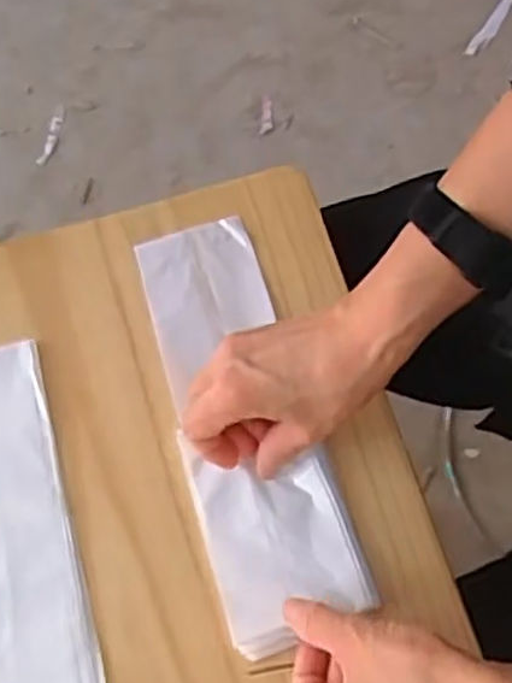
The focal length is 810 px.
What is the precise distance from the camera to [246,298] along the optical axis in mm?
516

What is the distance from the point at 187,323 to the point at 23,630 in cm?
18.6

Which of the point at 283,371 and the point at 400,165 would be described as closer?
the point at 283,371

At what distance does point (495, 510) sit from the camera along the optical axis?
95.7cm

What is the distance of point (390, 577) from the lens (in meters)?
0.47

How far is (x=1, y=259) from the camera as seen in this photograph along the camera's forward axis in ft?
1.70

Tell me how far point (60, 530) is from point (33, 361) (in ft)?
0.33

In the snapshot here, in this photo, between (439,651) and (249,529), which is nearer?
(439,651)

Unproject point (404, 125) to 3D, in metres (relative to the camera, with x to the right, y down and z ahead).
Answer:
(0.199, -0.291, 1.048)

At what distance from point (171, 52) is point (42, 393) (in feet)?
2.36

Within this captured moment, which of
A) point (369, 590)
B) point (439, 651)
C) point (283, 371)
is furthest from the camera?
point (369, 590)

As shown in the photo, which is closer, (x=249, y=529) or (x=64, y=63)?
(x=249, y=529)

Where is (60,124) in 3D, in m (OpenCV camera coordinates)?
(-0.261, -0.291, 1.060)

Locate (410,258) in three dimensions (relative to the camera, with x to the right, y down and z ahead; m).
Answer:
(0.073, -0.040, 0.380)

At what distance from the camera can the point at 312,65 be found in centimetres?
108.3

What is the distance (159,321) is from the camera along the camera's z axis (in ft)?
1.66

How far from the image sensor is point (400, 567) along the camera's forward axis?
18.59 inches

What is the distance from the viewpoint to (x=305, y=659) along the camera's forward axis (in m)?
0.45

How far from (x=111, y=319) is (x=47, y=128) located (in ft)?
2.11

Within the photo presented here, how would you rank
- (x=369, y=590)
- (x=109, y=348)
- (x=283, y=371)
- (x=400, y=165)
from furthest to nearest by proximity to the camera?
(x=400, y=165) > (x=109, y=348) > (x=369, y=590) > (x=283, y=371)

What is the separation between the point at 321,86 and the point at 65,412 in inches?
28.56

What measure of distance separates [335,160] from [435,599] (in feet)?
2.25

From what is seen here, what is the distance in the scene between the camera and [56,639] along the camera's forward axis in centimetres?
46.3
